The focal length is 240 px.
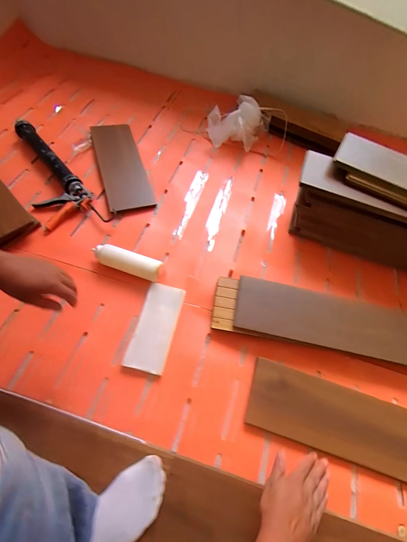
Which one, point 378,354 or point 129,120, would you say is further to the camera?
point 129,120

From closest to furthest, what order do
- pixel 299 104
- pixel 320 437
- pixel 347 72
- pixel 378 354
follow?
pixel 320 437 → pixel 378 354 → pixel 347 72 → pixel 299 104

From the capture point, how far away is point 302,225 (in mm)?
791

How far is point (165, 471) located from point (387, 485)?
0.489 meters

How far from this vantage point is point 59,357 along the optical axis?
59.9 centimetres

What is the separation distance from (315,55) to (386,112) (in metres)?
0.663

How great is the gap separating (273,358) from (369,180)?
569mm

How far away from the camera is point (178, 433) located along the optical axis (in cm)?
54.6

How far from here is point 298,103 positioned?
3.468ft

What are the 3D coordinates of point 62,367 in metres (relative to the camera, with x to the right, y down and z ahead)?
(-0.344, 0.236, 0.591)

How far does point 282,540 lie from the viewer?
35.9cm

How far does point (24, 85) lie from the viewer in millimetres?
1026

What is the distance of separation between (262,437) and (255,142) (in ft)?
3.347

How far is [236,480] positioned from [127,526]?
217mm

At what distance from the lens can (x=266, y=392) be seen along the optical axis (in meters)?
0.583

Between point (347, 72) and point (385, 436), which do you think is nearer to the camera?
point (385, 436)

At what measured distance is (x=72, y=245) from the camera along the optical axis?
2.480ft

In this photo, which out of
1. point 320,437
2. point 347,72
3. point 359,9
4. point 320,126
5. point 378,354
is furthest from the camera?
point 320,126

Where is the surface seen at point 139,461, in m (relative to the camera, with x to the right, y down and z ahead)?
(-0.132, 0.392, 0.498)

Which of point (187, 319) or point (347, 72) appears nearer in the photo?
point (187, 319)

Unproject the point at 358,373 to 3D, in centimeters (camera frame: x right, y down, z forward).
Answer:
(40.7, 26.9, 63.3)

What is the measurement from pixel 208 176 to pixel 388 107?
3.255 feet

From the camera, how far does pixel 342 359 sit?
0.649 meters
